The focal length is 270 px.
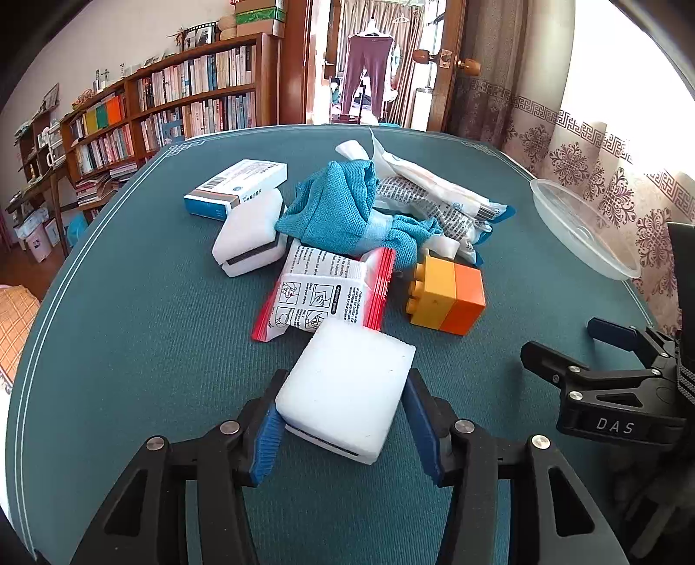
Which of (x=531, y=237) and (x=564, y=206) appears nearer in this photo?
(x=531, y=237)

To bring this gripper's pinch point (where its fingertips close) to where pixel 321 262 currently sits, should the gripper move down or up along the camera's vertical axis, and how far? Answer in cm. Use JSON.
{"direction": "up", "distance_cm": 5.9}

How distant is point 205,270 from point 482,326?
0.663 ft

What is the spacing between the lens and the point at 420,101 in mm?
2978

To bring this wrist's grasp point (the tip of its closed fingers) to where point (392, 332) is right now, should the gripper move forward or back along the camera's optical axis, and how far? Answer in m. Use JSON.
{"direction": "forward", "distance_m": 0.027}

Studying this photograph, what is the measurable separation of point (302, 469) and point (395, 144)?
47.3 cm

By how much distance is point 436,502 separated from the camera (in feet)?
0.319

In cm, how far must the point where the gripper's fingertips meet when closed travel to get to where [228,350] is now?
7.0

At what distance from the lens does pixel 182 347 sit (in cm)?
13.6

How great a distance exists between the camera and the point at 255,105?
34.47 inches

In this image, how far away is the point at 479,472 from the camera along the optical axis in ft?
0.175

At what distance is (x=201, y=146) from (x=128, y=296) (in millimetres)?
373

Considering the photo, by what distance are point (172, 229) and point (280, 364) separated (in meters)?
0.185

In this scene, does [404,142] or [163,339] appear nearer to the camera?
[163,339]

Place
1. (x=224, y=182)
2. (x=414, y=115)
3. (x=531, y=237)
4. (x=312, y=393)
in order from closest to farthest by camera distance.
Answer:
(x=312, y=393)
(x=224, y=182)
(x=531, y=237)
(x=414, y=115)

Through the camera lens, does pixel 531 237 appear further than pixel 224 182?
Yes

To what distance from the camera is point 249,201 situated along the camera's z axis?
0.181 meters

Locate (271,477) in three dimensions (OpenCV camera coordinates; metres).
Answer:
(-0.036, 0.079, 0.100)

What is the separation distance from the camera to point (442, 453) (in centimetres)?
6.5

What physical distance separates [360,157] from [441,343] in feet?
0.385

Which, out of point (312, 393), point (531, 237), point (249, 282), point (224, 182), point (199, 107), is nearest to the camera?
point (312, 393)

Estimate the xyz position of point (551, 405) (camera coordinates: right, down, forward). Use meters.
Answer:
(0.132, 0.065, 0.129)

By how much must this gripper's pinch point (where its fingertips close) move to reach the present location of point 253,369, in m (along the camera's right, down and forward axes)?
(-0.051, 0.000, 0.004)

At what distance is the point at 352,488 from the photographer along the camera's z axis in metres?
0.101

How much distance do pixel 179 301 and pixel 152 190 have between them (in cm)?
24.2

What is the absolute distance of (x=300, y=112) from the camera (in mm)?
1096

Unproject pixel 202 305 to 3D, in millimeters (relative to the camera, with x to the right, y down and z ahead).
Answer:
(-97, 0, 158)
